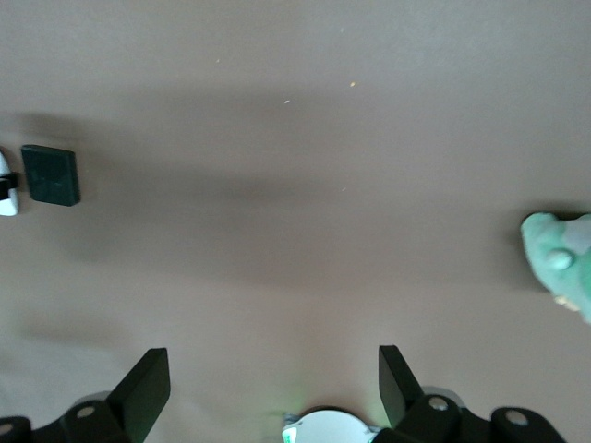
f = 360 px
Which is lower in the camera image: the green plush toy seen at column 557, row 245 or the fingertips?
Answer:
The fingertips
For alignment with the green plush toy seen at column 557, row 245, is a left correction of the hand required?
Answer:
Nope
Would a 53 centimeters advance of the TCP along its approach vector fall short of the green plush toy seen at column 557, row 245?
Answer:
Nope
